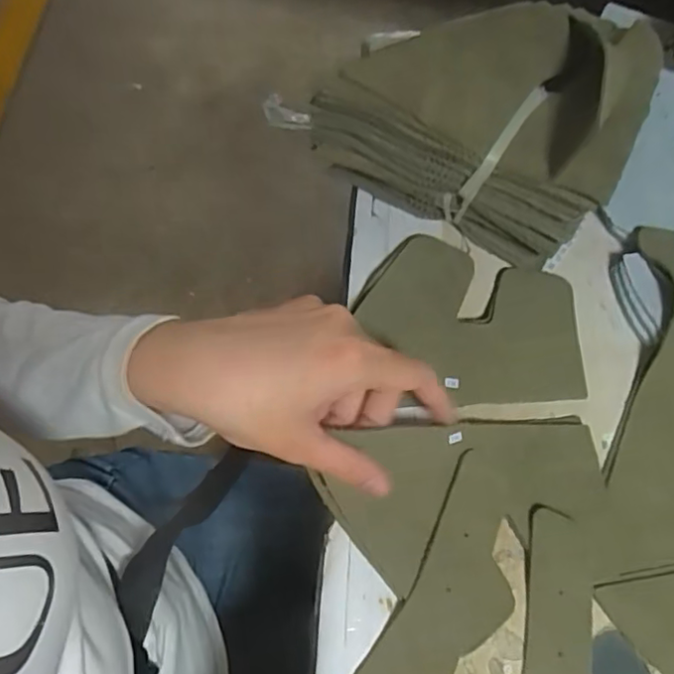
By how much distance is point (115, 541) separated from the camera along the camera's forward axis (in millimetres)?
380

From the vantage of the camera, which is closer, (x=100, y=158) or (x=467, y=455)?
(x=467, y=455)

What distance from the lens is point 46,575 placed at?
0.199 meters

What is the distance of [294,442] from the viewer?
0.876ft

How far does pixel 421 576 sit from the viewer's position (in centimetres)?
28.9

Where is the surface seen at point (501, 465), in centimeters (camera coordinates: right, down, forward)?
(8.6, 6.8, 31.4)

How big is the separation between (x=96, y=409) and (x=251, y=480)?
262 millimetres

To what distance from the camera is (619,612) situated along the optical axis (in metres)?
0.291

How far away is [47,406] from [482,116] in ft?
0.867

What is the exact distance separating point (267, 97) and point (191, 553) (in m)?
1.385

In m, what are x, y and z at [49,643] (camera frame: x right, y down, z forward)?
(-0.099, 0.106, 0.204)

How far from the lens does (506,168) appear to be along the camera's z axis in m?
0.327

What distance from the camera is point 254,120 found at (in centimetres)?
160.2

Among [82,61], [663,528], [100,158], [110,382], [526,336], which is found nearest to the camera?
[110,382]

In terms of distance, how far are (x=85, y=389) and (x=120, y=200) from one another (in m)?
1.428

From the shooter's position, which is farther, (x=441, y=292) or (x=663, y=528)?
(x=441, y=292)

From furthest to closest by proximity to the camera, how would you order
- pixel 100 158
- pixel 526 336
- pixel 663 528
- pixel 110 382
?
pixel 100 158, pixel 526 336, pixel 663 528, pixel 110 382

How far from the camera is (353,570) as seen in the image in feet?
0.982

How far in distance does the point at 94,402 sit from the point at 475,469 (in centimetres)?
19.0

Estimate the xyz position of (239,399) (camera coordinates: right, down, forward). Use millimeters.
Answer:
(-41, 27, 257)

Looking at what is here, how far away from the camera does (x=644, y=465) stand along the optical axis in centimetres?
32.4

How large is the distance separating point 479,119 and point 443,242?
0.267ft

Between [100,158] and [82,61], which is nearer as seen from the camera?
[100,158]
